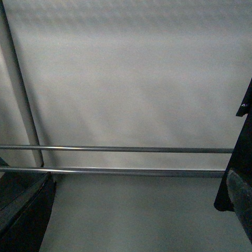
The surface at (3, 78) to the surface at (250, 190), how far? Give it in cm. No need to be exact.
130 cm.

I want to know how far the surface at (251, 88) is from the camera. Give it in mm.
652 mm.

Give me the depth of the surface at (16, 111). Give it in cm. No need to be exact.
125 cm.

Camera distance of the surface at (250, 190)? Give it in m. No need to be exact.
0.08 m.

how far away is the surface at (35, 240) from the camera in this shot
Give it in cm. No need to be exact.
8 cm.

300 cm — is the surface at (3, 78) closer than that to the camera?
Yes.

